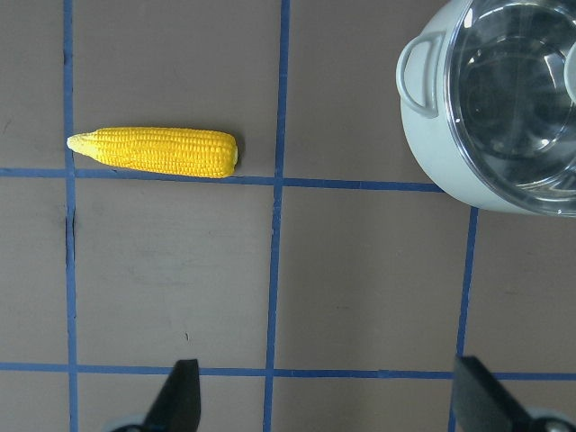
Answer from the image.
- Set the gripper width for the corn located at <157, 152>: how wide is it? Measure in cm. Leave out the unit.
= 4.8
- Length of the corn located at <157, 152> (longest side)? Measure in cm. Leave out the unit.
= 18.7
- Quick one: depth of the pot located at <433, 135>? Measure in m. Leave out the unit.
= 0.392
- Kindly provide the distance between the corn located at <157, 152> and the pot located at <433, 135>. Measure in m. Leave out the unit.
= 0.278
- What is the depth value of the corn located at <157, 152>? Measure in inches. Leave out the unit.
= 17.3
